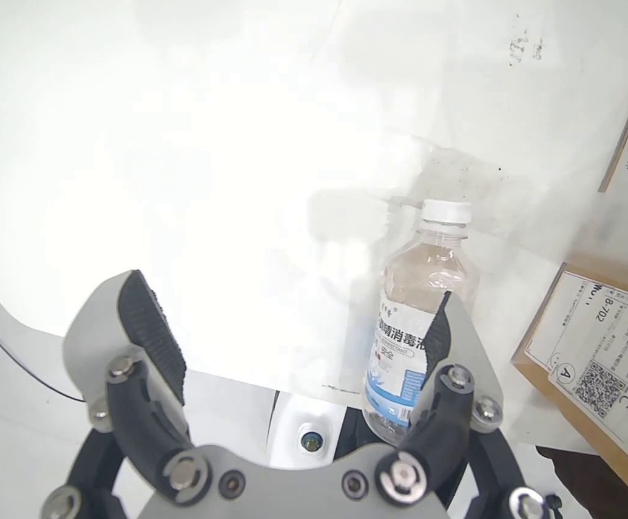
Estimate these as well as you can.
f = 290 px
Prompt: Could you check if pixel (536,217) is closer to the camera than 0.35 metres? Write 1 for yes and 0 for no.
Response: 1

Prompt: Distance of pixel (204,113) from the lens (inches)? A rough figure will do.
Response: Close to 8 inches.

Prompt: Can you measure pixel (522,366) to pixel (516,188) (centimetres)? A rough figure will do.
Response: Best guess: 15 centimetres.

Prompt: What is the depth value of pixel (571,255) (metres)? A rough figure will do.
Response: Around 0.23 metres.

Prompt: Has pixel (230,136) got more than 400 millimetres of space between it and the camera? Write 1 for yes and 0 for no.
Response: 0

